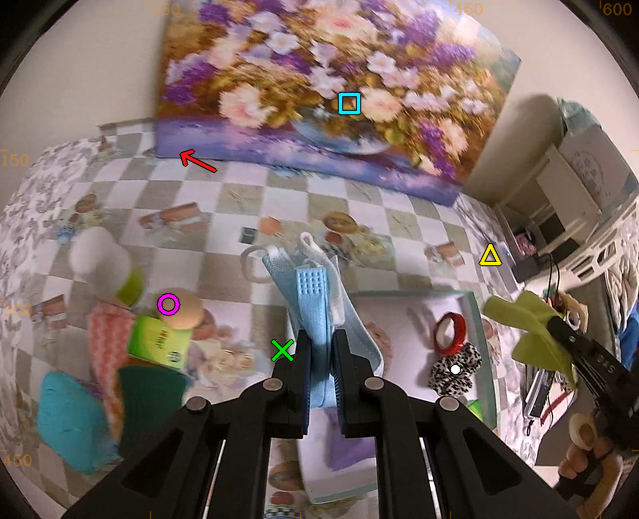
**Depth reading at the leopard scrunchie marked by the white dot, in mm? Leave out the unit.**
268

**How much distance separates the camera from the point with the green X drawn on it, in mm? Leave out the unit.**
256

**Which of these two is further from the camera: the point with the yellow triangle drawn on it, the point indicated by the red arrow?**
point with the yellow triangle drawn on it

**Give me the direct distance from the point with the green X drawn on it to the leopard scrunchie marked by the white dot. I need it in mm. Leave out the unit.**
223

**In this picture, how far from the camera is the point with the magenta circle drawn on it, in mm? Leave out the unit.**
222

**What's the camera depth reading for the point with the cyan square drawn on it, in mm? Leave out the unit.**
304

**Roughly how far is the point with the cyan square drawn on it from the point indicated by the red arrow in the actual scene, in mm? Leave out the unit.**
281

